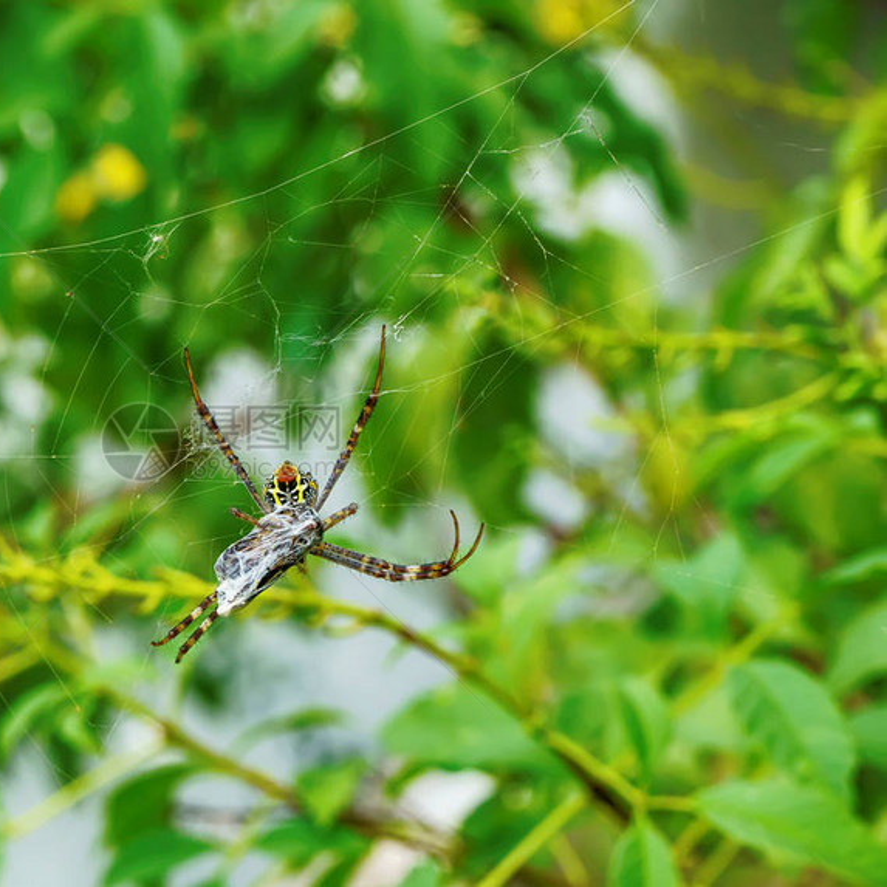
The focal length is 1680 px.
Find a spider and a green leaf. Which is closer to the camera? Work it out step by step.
Spider: pixel (294, 530), depth: about 23.0 cm
Green leaf: pixel (463, 734), depth: about 25.9 cm
Depths: 23.0 < 25.9
Closer: spider
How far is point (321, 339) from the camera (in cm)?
25.2
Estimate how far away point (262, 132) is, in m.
0.34
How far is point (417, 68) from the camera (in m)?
0.30
